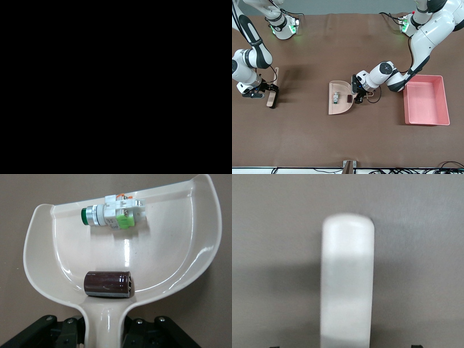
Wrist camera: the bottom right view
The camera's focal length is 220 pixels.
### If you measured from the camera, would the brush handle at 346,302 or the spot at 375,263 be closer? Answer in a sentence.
Of the brush handle at 346,302 and the spot at 375,263, the shallower in depth is the brush handle at 346,302.

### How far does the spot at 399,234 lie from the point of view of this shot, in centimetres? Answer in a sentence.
Relative to the camera, the spot at 399,234 sits at a depth of 19.5cm.

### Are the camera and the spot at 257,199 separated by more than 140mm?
yes

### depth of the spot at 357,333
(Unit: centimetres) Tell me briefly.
From the lens, the spot at 357,333 is about 16.4cm away.

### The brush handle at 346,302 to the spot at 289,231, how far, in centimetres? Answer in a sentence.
As the crow flies, the brush handle at 346,302 to the spot at 289,231 is 9.2cm.

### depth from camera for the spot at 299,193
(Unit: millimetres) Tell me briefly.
The spot at 299,193 appears at a camera distance of 204mm.

